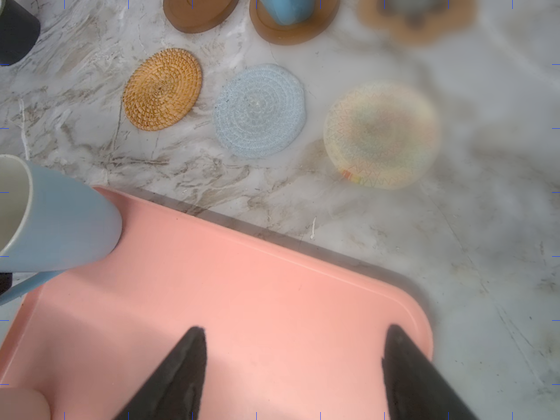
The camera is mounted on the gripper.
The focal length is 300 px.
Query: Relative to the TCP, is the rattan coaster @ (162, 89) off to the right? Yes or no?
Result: No.
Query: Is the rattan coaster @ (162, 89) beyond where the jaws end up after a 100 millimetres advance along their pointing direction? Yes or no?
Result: Yes.
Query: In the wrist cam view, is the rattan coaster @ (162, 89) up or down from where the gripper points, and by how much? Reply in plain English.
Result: On the wrist cam picture, the rattan coaster @ (162, 89) is away from where the fingers aim, vertically, by 8 millimetres up.
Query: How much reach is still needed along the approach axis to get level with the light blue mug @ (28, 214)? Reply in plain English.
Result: To be level with the light blue mug @ (28, 214), the gripper must still advance 118 millimetres.
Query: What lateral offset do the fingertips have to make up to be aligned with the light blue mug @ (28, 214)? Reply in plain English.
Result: The left-right offset of the light blue mug @ (28, 214) with respect to the end effector is 188 millimetres to the left.
